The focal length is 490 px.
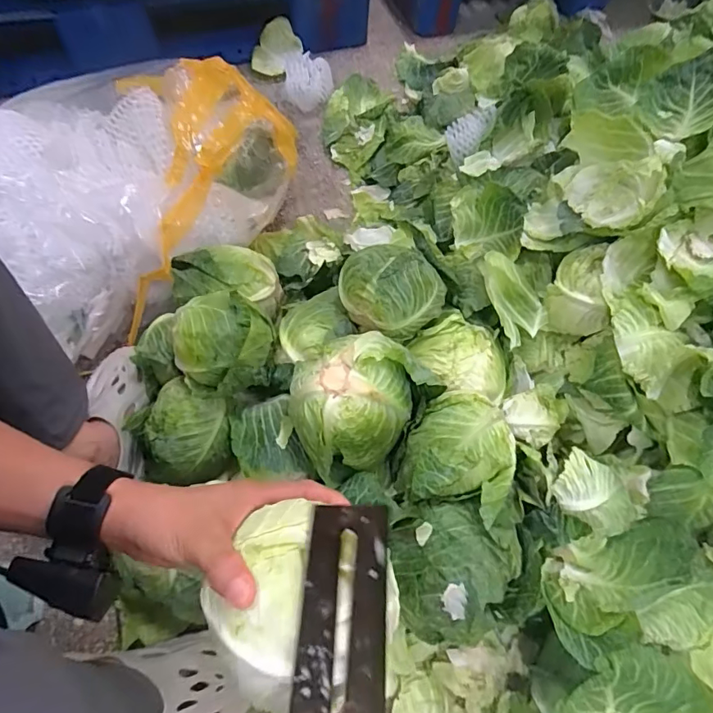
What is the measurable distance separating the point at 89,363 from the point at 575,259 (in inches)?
27.85

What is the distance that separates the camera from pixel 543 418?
24.72 inches

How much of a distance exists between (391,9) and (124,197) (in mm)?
856

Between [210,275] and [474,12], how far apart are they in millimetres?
904

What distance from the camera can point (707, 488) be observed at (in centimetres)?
54.2

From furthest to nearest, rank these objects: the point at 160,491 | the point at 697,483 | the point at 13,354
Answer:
1. the point at 697,483
2. the point at 13,354
3. the point at 160,491

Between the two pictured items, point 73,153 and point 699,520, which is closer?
point 699,520

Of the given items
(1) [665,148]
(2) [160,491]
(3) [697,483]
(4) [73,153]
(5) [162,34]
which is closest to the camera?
(2) [160,491]

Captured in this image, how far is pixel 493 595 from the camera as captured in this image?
508mm

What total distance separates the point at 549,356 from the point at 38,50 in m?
0.982

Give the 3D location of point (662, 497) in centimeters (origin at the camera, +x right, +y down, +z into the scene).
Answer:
(35.8, 16.5, 56.7)

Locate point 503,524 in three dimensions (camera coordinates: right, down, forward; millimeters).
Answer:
(167, 190, 551)

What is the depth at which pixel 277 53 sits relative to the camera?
1052 millimetres

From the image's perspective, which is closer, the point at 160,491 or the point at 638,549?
the point at 160,491

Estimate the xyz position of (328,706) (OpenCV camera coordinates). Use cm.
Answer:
(-1.6, 19.7, 27.2)

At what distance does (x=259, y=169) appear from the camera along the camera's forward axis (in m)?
0.717

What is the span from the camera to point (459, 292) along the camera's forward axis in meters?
0.655

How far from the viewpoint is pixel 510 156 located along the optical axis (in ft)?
2.497

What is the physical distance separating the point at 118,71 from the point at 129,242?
30.0cm

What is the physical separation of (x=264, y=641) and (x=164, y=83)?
78.7 cm

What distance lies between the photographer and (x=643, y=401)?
21.64 inches

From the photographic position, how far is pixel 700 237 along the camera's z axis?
0.554m

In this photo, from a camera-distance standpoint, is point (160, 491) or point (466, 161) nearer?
point (160, 491)
